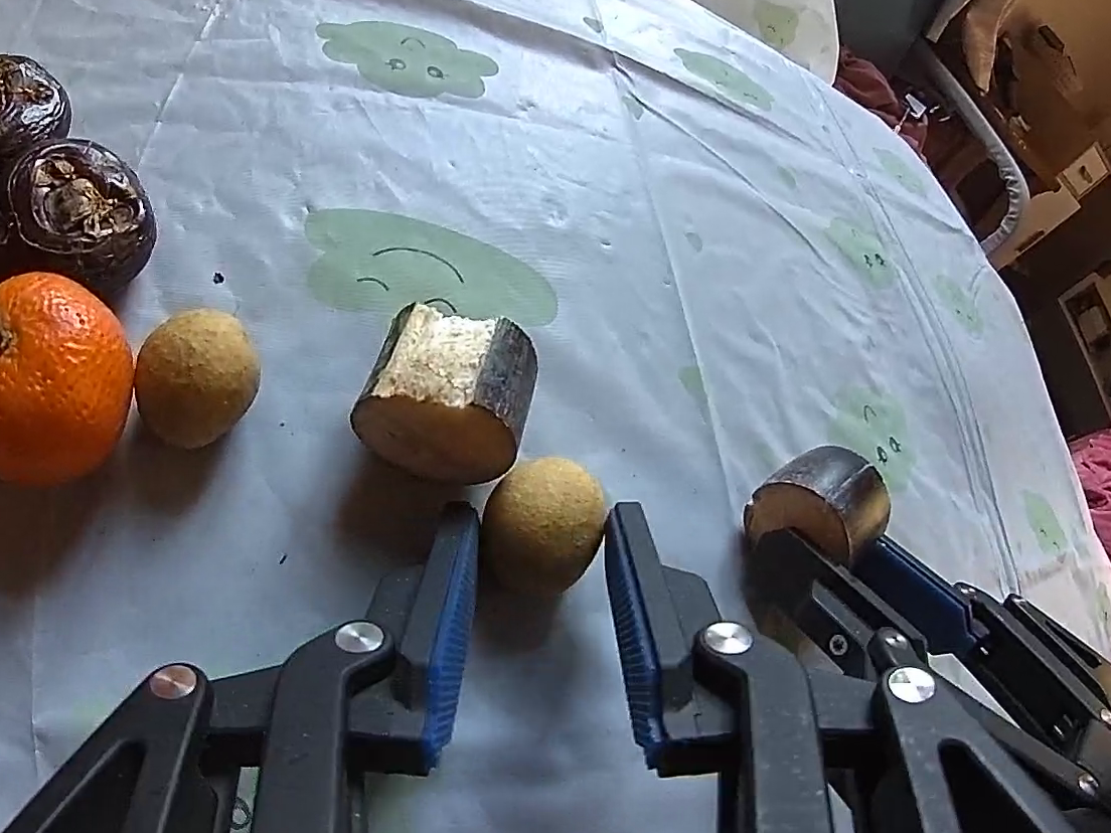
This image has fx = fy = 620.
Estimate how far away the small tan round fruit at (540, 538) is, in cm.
12.8
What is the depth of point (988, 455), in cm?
26.2
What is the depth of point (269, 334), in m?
0.131
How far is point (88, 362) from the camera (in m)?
0.082
